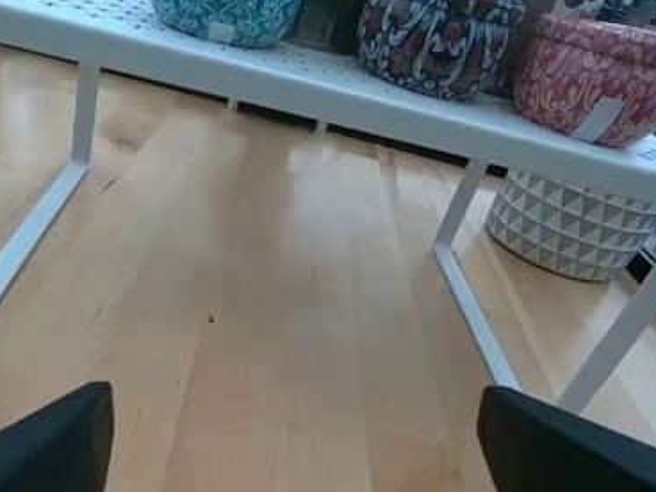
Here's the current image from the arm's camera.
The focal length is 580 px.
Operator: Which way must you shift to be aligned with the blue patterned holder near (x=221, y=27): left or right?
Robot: Left
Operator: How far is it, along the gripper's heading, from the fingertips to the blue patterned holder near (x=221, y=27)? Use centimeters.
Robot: 13.9 centimeters
